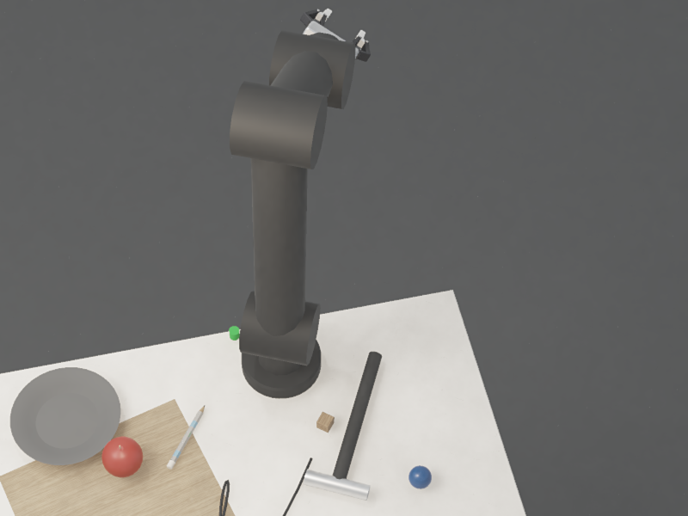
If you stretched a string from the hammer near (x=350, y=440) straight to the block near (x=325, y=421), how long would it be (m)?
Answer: 0.06 m
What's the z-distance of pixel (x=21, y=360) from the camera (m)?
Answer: 3.54 m
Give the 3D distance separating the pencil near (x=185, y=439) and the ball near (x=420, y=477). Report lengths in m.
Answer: 0.41 m
